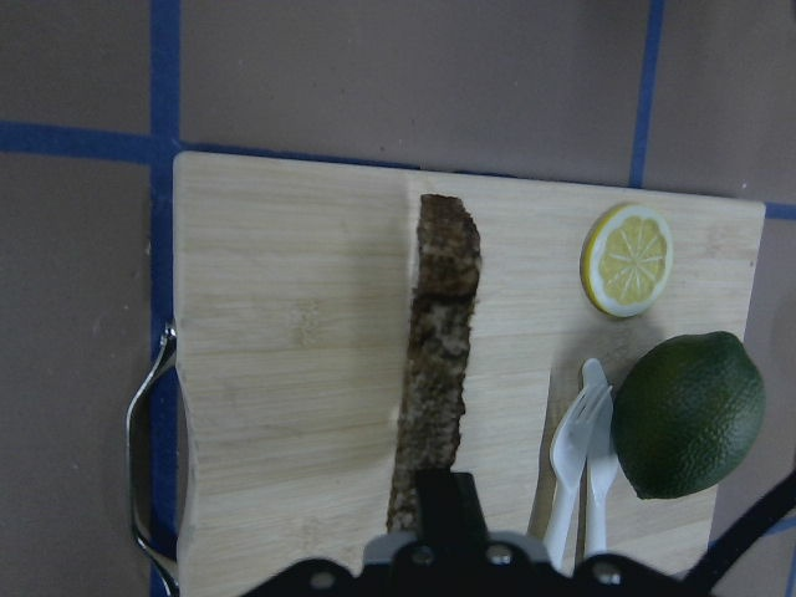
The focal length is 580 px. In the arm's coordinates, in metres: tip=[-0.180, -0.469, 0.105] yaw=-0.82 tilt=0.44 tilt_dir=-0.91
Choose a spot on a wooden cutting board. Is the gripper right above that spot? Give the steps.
Wooden cutting board: pixel (294, 251)
Spot straight below the gripper: (403, 470)
Gap right in the picture ≈ -0.014 m
Gap up in the picture ≈ 0.067 m
Picture right, in the arm's axes = (cos(yaw), sin(yaw)) = (cos(-0.82), sin(-0.82)) = (0.682, -0.731)
Picture up, in the arm's axes = (-sin(yaw), cos(yaw)) = (0.731, 0.682)
Move = gap right × picture right + gap up × picture up = -0.014 × (0.682, -0.731) + 0.067 × (0.731, 0.682) = (0.039, 0.056) m
Goal = tip + move = (-0.180, -0.469) + (0.039, 0.056) = (-0.141, -0.413) m
Length of the move = √(0.039² + 0.056²) = 0.068 m
Lined up (within 0.02 m)? 0.068 ≥ 0.02, so no
